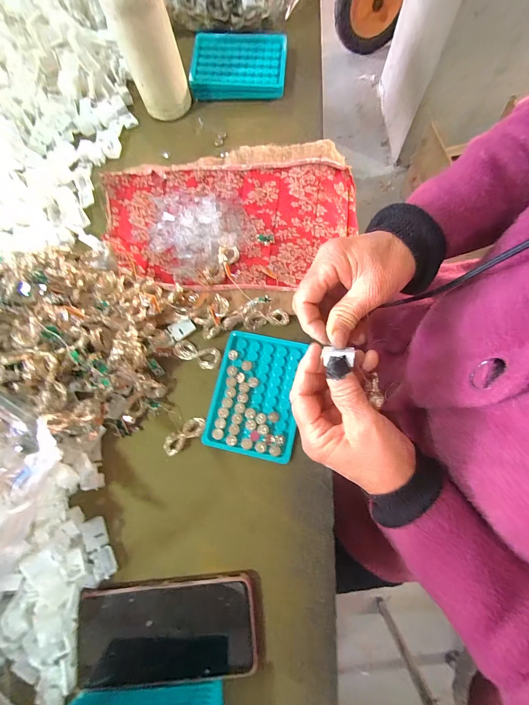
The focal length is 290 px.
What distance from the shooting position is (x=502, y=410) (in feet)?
0.661

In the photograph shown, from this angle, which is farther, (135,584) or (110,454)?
(110,454)

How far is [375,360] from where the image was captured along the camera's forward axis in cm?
24.9

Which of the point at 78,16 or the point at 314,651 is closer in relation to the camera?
the point at 314,651

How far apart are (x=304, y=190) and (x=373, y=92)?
4.512ft

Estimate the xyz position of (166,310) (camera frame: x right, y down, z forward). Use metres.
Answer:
(-0.115, -0.048, 0.345)

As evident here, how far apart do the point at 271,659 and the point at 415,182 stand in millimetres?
1331

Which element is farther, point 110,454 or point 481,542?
point 110,454

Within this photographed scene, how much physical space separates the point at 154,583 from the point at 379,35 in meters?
2.039

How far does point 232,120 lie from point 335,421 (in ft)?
1.479

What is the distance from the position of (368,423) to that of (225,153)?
0.402 meters

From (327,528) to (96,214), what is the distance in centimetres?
48.1

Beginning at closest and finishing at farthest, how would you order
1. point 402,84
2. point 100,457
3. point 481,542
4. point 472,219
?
point 481,542
point 472,219
point 100,457
point 402,84

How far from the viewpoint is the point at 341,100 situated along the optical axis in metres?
1.335

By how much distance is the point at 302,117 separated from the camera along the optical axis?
1.390 feet

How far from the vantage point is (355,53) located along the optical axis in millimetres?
1373

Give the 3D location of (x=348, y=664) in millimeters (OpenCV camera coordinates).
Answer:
(246, 917, 793)

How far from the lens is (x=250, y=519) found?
282 millimetres

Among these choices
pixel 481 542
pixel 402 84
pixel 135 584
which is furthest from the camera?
pixel 402 84

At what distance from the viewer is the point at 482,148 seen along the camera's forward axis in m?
0.258

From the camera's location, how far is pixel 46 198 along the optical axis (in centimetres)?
39.3

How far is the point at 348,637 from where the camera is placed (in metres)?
0.796

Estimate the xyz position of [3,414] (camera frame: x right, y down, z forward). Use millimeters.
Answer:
(-215, 52, 241)
